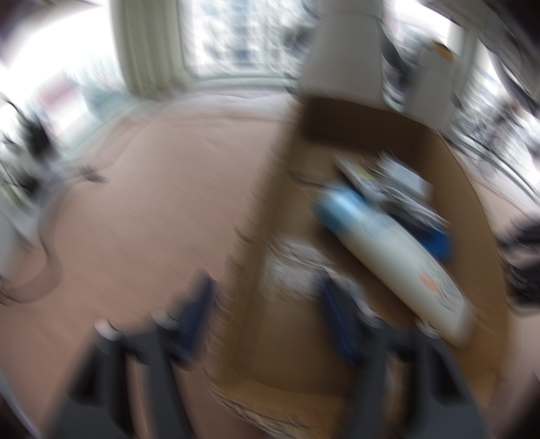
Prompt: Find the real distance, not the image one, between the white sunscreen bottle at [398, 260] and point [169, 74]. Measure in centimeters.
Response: 59.1 centimetres.

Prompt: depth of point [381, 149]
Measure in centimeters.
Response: 20.9 centimetres.

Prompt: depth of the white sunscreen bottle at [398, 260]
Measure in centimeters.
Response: 10.8 centimetres.

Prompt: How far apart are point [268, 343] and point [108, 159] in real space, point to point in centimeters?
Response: 33.2 centimetres.

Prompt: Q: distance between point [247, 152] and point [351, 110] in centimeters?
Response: 12.6 centimetres.

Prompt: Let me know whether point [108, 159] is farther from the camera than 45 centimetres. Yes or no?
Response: No.

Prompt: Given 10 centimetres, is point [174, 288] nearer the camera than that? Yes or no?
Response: No.

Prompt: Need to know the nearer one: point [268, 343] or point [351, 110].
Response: Point [268, 343].

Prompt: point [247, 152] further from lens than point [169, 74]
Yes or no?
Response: No.

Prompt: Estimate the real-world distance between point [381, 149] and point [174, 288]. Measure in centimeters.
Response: 25.5 centimetres.

